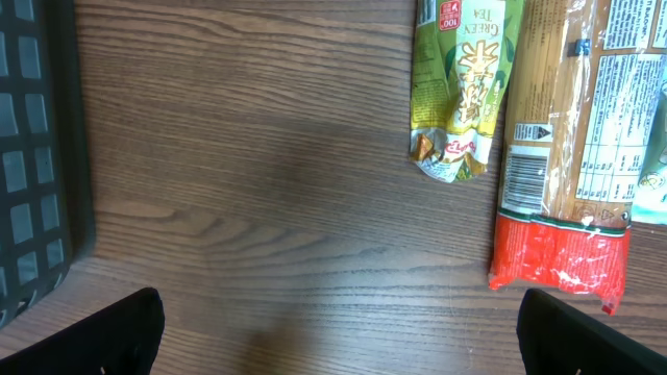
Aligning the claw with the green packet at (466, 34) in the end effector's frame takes 0.073 meters right and 0.067 meters up.
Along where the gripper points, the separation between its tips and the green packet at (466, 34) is 0.135 meters.
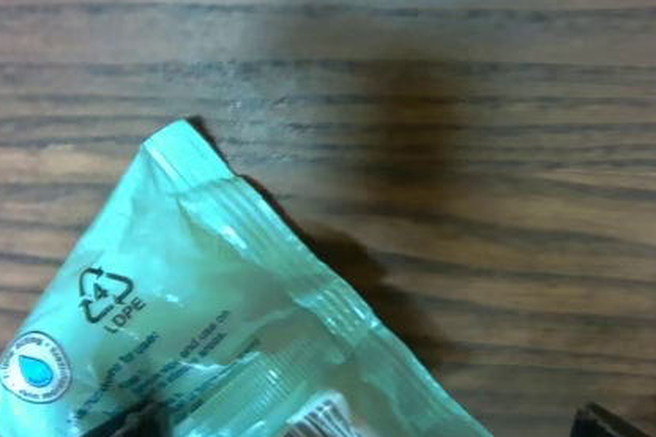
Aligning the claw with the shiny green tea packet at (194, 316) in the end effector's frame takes 0.031 meters left and 0.019 meters up.
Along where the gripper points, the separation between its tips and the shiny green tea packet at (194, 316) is 0.009 meters.
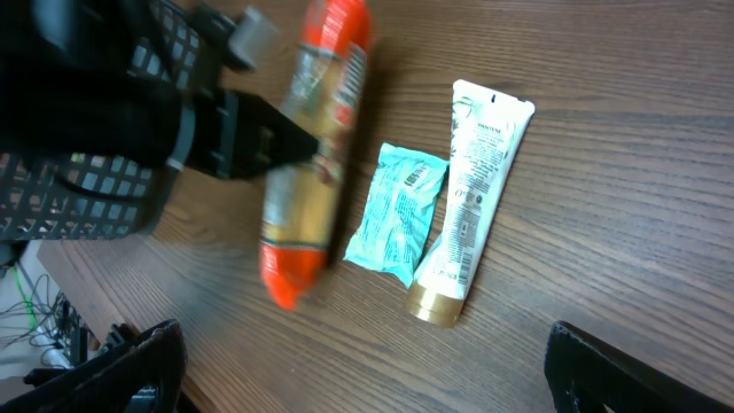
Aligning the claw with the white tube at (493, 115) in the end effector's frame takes 0.109 meters right and 0.010 meters up.
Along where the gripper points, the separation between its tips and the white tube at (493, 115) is 0.247 meters.
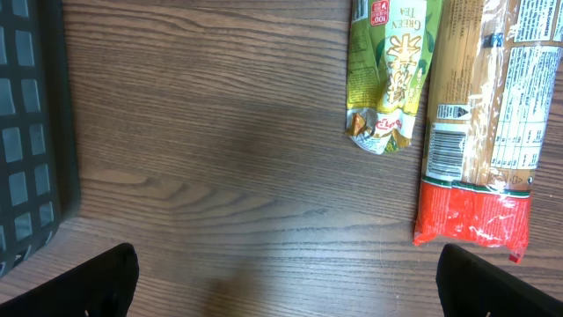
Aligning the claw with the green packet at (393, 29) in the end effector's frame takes 0.073 meters right and 0.067 meters up.
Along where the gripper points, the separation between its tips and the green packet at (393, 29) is 0.135 meters.
